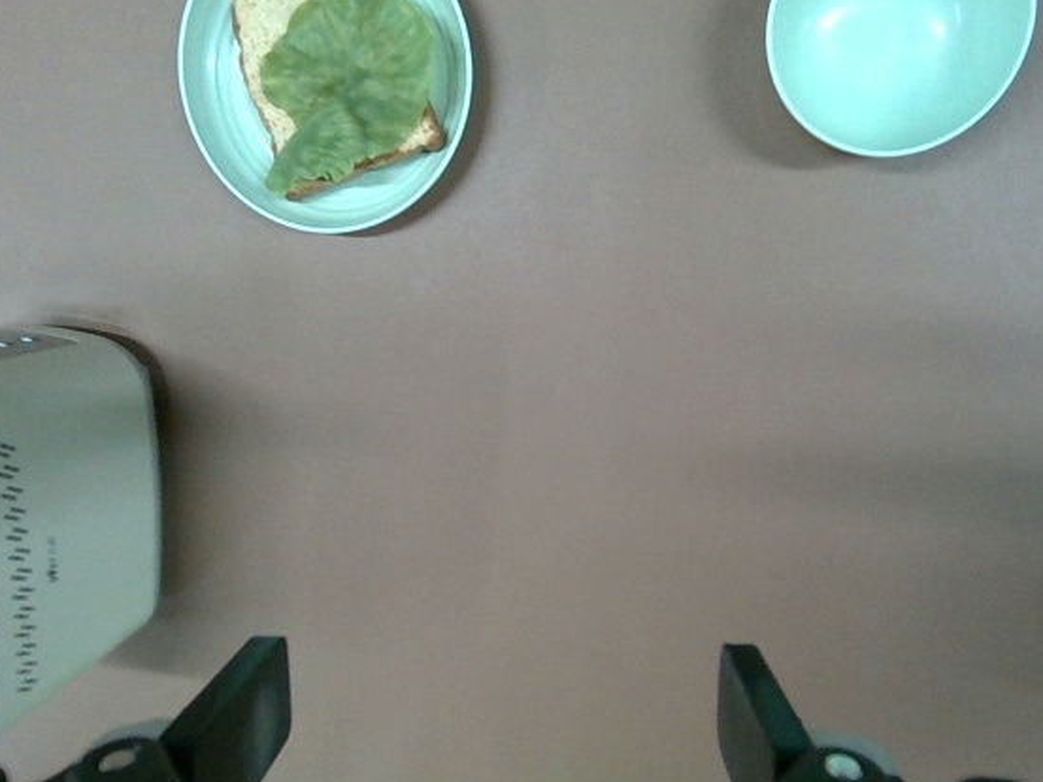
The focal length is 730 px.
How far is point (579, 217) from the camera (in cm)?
48.3
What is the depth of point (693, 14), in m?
0.447
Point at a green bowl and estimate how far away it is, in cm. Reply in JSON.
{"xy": [894, 42], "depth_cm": 42.2}
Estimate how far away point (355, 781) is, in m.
0.617
